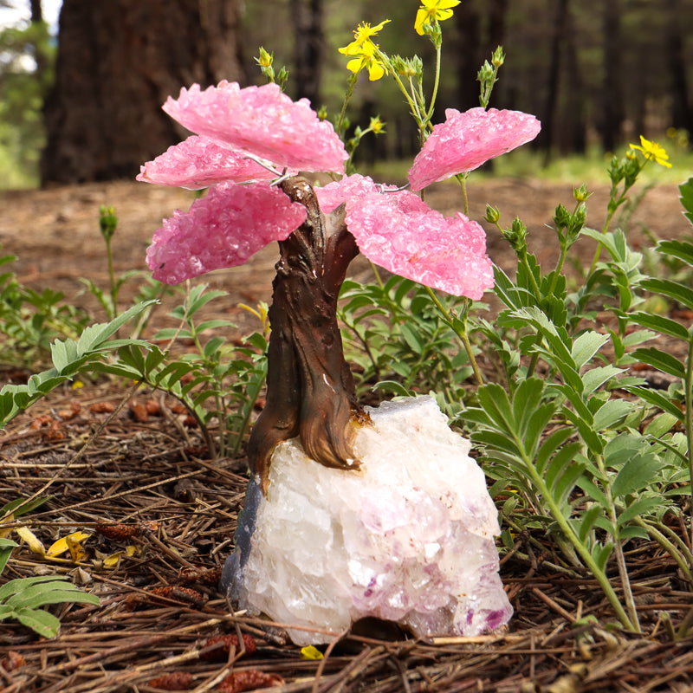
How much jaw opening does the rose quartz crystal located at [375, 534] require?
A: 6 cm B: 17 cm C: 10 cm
C: 10 cm

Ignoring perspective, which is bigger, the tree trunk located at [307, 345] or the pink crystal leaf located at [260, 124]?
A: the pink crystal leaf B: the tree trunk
B: the tree trunk

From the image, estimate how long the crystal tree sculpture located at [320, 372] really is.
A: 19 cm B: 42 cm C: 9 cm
A: 19 cm

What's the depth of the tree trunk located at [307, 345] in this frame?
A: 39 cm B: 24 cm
A: 39 cm

